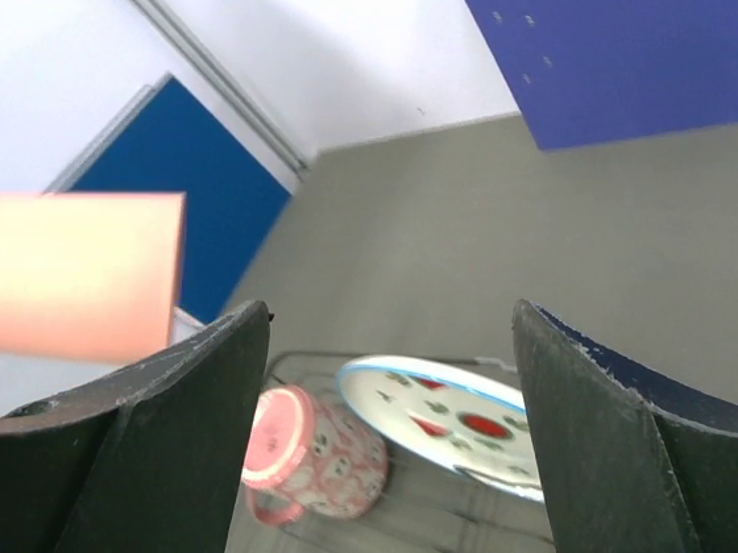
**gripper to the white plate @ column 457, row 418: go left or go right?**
right

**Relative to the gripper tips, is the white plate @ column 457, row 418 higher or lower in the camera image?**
lower

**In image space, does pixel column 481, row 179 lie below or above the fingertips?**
above

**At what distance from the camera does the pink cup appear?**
0.412 m

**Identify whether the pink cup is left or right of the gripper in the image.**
left

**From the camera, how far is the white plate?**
0.364 m

